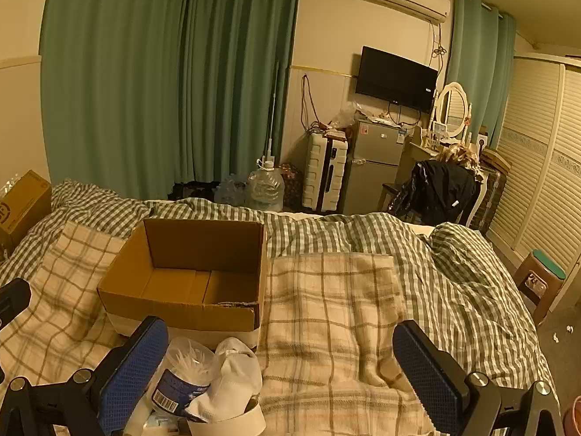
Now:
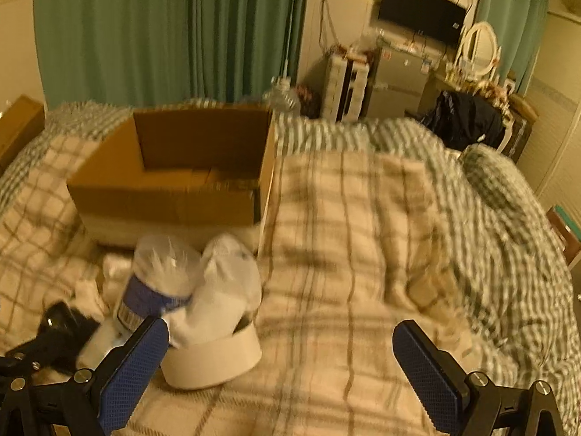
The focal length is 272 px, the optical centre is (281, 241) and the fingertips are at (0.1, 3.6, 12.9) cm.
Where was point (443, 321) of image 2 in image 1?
[407, 390]
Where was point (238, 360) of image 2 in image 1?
[249, 429]
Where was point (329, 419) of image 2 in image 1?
out of view
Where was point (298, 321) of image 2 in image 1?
[291, 400]
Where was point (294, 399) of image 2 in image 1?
out of view
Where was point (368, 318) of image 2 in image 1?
[344, 395]
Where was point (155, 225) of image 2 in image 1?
[175, 329]
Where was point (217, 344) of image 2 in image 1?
[234, 420]
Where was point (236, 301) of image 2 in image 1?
[246, 389]
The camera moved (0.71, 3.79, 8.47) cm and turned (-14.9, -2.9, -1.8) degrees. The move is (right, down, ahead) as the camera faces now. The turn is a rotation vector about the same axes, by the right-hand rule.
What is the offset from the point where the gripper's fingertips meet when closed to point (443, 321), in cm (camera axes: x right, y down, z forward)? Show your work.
Same point in image 1: (407, 390)
Lens distortion: noticeable, but triangulation still works here
With the camera's turn undone = (407, 390) rotated by (14.9, 2.9, 1.8) degrees = (407, 314)
Shift in x = 407 - 443 = -36 px
Pixels from centre = 407 - 281 = 126 px
Depth = (focal length * move right - pixels from centre * move ahead) / shift = (272 * 0.71 - 126 * 8.47) / (-36) = (193.12 - 1067.22) / (-36) = -874.1 / (-36) = 24.3 cm
Right of the camera: about 17.2 cm
Down from the camera: about 8.6 cm
Offset = (right, down, depth) - fingertips = (17.2, 8.6, 24.3) - (0.1, 3.6, 12.9) = (17.1, 5.0, 11.4) cm
Between the fingers? no
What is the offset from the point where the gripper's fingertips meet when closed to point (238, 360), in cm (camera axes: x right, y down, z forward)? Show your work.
Same point in image 1: (249, 429)
Lens distortion: too large to triangulate
Depth by eye: about 17.4 cm
Right of the camera: about -3.0 cm
Down from the camera: about 8.3 cm
Offset = (right, down, depth) - fingertips = (-3.0, 8.3, 17.4) - (0.1, 3.6, 12.9) = (-3.1, 4.7, 4.5) cm
Between the fingers? no
